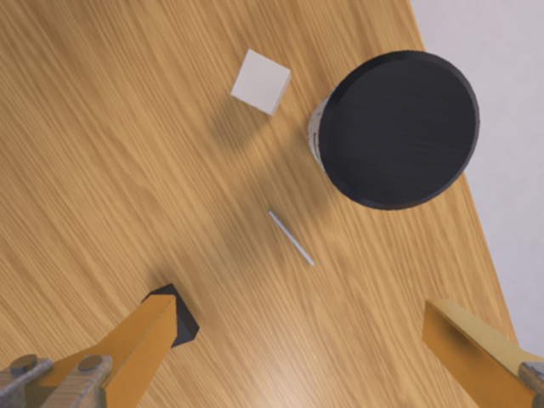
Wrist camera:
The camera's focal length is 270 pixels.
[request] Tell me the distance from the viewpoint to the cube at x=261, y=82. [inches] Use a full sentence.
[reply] The estimated depth of the cube at x=261, y=82 from the camera is 7.6 inches.
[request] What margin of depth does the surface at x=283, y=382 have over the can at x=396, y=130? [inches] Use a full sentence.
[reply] The difference in camera distance, the surface at x=283, y=382 minus the can at x=396, y=130, is 7.6 inches.
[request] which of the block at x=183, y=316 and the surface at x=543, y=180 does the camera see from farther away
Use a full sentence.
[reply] In terms of distance to the camera, between the block at x=183, y=316 and the surface at x=543, y=180 the larger belongs to the surface at x=543, y=180.
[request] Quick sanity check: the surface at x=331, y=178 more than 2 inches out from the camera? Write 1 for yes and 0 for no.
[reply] 1
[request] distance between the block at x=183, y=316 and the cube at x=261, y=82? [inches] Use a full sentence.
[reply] Measured point to point, the block at x=183, y=316 and the cube at x=261, y=82 are 9.2 inches apart.
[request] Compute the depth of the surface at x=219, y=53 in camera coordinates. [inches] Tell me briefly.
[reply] The surface at x=219, y=53 sits 8.7 inches from the camera.
